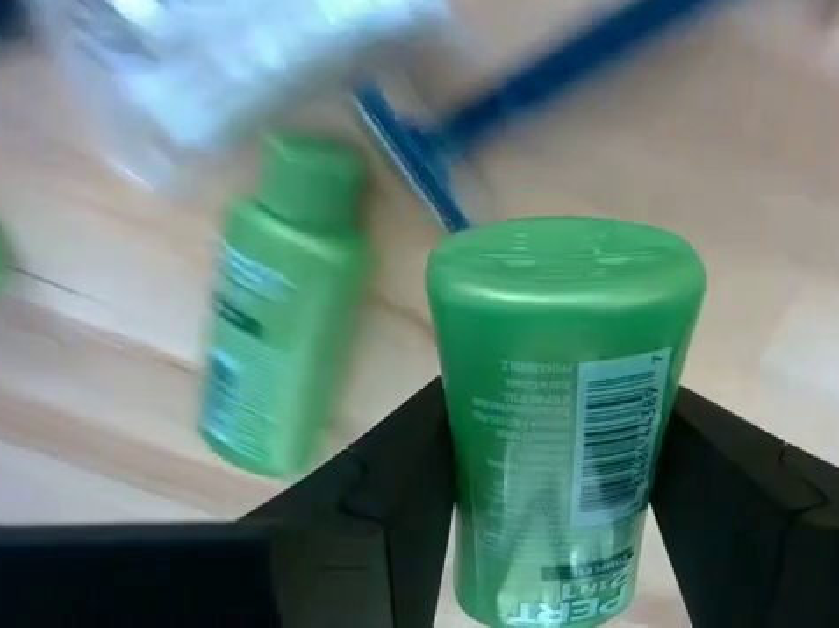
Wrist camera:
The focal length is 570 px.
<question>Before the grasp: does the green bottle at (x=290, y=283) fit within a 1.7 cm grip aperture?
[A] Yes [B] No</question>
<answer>[B] No</answer>
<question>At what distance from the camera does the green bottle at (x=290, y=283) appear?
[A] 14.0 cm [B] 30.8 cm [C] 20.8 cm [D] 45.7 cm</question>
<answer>[A] 14.0 cm</answer>
